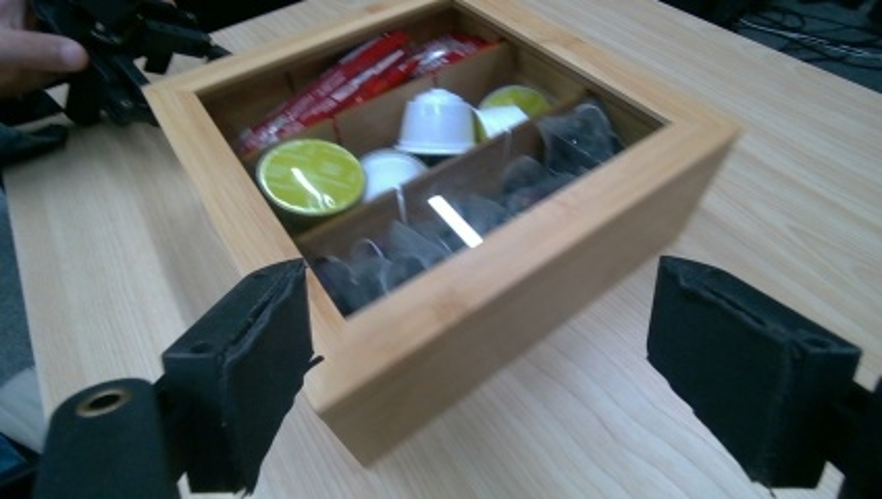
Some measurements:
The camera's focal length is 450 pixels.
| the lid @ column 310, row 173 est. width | 5.3 cm |
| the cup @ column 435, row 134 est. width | 4.1 cm |
